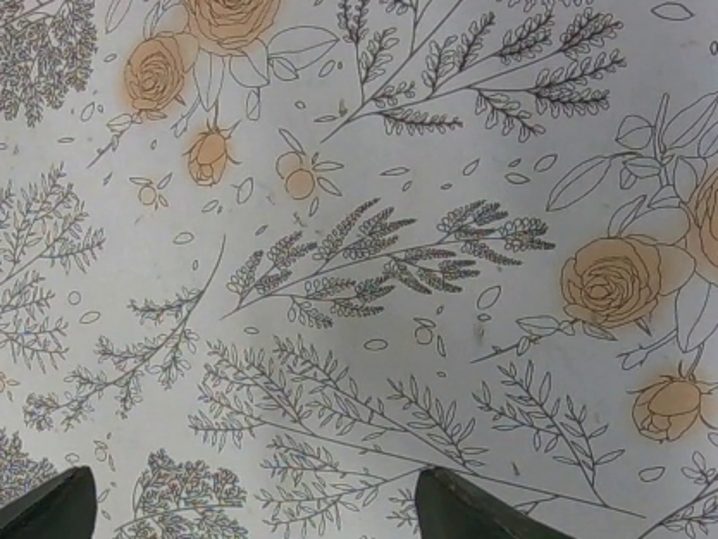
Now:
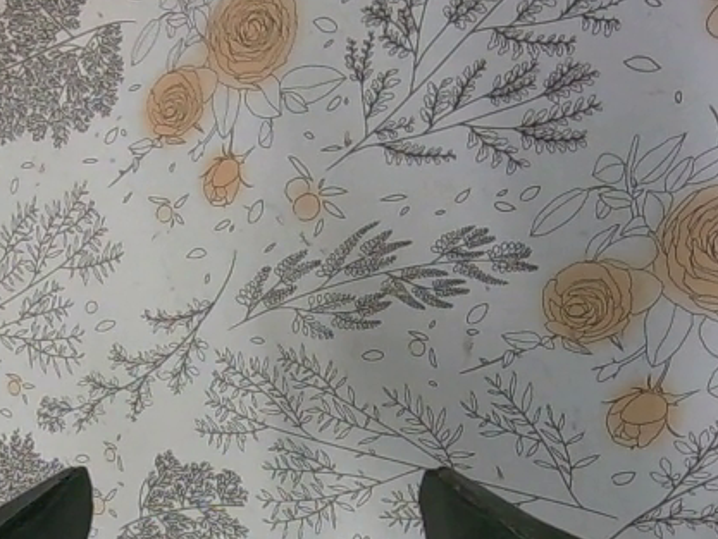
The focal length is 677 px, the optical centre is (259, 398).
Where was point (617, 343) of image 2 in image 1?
[644, 327]
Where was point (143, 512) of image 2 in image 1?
[138, 513]
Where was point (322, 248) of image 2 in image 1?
[318, 229]
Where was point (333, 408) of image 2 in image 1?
[334, 402]
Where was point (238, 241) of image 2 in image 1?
[227, 224]
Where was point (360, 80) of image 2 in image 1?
[355, 41]
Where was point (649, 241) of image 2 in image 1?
[681, 213]
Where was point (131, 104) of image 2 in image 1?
[107, 76]
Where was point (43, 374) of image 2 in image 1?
[28, 370]
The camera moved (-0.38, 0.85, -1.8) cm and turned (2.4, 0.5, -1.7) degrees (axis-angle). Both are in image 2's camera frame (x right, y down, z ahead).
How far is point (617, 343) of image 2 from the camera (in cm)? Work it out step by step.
Match in image 1: (644, 327)
Lens distortion: small
With the camera's turn undone = (644, 327) rotated by (-2.4, -0.5, 1.7) degrees = (637, 367)
Shift in y = 367 - 343 = 24 px
Pixels from centre = 367 - 398 = -31 px
Depth = (focal length × move down - pixels from centre × move ahead) / shift = (677 × 0.85 - (-31) × (-1.8)) / 24 = (575.45 - 55.8) / 24 = 519.65 / 24 = 21.7 cm
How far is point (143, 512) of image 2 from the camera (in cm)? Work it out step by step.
Match in image 1: (138, 513)
Lens distortion: small
With the camera's turn undone = (138, 513) rotated by (-2.4, -0.5, 1.7) degrees = (127, 539)
Shift in y = 539 - 512 = 27 px
Pixels from centre = 539 - 398 = 141 px
Depth = (focal length × move down - pixels from centre × move ahead) / shift = (677 × 0.85 - 141 × (-1.8)) / 27 = (575.45 - (-253.8)) / 27 = 829.25 / 27 = 30.7 cm
